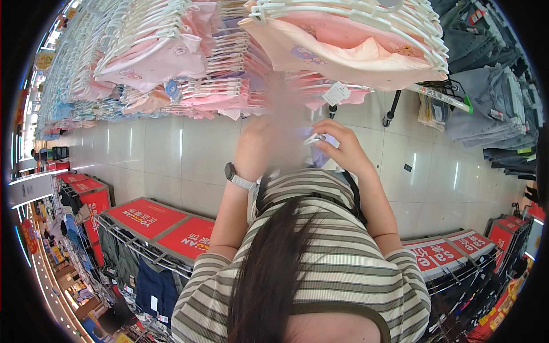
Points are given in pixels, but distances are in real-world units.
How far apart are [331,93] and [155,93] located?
2.111 feet

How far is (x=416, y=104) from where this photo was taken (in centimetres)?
124.7

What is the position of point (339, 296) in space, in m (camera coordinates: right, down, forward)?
(0.067, 0.148, 0.152)

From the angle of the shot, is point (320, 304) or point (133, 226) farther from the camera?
point (133, 226)

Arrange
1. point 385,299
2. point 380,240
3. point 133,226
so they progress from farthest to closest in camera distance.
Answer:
point 133,226 → point 380,240 → point 385,299

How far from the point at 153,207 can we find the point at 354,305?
1780mm

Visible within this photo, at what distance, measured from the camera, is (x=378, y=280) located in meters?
0.17

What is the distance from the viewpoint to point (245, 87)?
500 mm

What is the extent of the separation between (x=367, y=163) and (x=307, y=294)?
0.25 m

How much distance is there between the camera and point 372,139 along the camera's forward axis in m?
1.33

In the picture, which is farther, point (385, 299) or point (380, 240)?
point (380, 240)

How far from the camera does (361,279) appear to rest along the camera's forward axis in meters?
0.17

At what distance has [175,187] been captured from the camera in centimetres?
158.6

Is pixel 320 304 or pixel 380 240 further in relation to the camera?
pixel 380 240

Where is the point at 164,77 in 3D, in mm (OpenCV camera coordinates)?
(-278, -213, 310)

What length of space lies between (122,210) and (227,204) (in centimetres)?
163.6

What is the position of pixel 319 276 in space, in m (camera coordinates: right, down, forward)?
(0.046, 0.131, 0.178)

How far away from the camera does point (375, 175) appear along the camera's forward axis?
1.034 ft

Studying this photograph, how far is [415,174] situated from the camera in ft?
4.29

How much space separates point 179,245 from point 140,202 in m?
0.87

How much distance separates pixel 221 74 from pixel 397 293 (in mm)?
703

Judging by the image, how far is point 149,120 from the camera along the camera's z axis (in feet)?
5.09

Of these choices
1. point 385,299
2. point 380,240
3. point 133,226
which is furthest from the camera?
point 133,226
